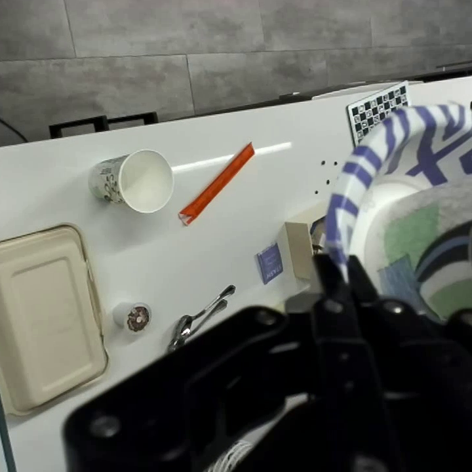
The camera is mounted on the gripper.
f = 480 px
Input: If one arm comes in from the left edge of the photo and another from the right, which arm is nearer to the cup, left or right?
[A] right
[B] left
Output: B
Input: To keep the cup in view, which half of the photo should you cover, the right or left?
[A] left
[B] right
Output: B
